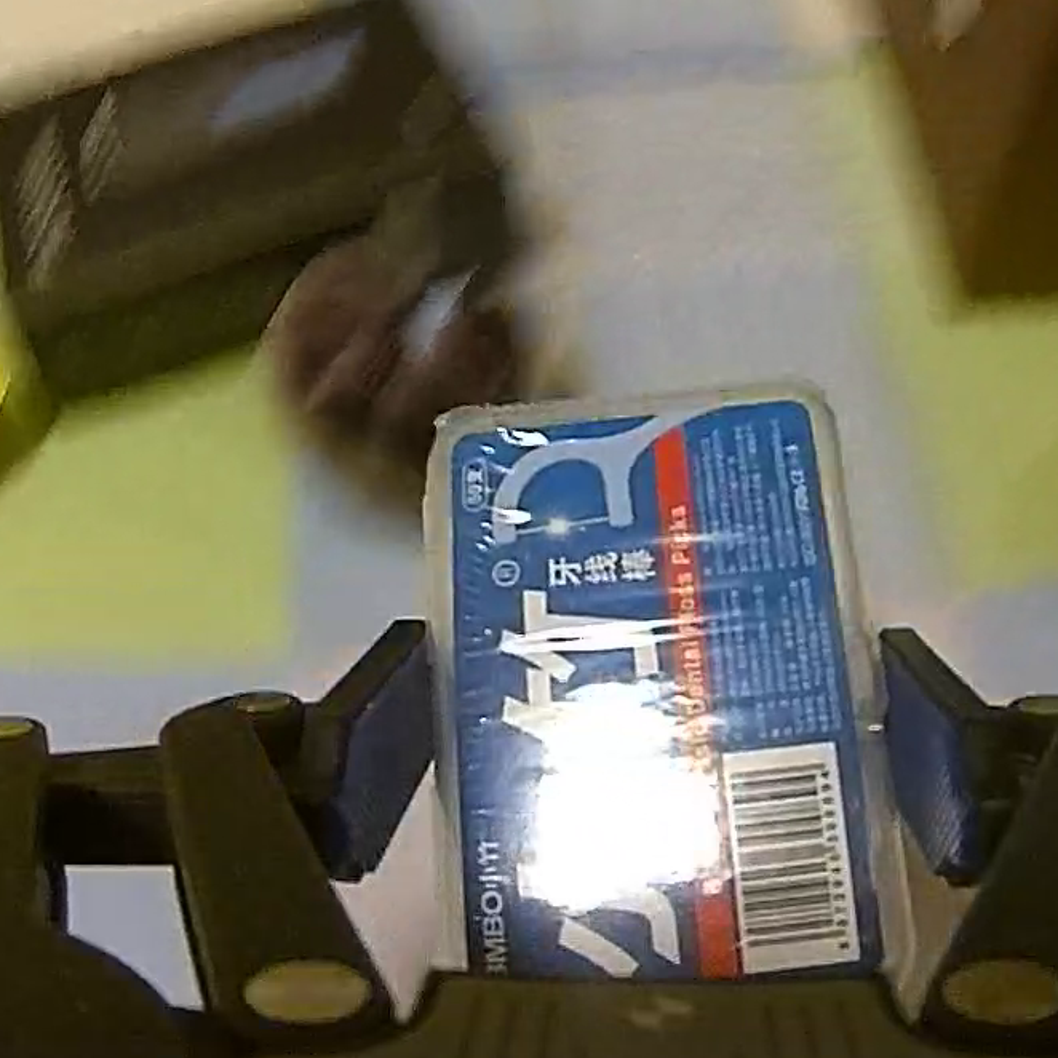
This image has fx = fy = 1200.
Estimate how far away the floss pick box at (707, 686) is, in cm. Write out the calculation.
Actual span ≈ 4.9 cm
Edge pixels: (437, 701), (878, 677)
Apparent span = √((878 − 437)² + (701 − 677)²) = 442 px
Distance from the camera = focal length × actual span ÷ apparent span = 1200 × 4.9 ÷ 442 = 13.3 cm
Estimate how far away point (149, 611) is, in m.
0.242
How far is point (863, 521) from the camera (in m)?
0.264
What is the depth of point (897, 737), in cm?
12.0
